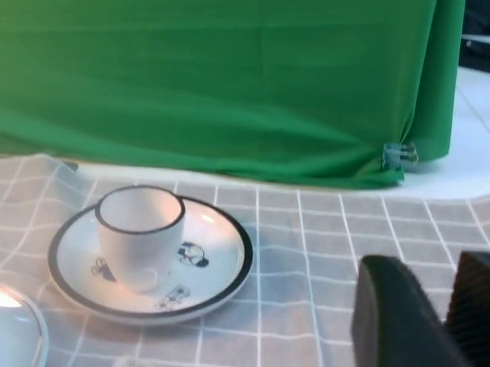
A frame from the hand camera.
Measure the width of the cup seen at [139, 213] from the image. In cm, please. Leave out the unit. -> 6.9
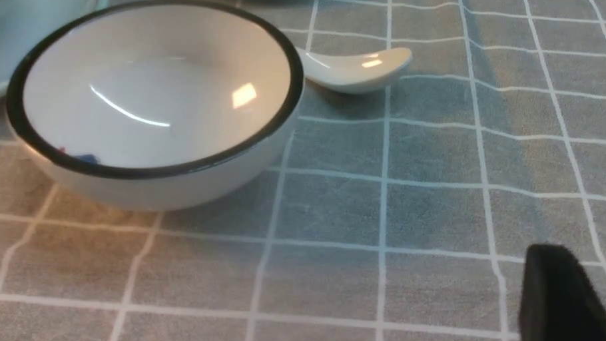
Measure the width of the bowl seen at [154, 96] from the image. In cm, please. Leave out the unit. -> 10.8
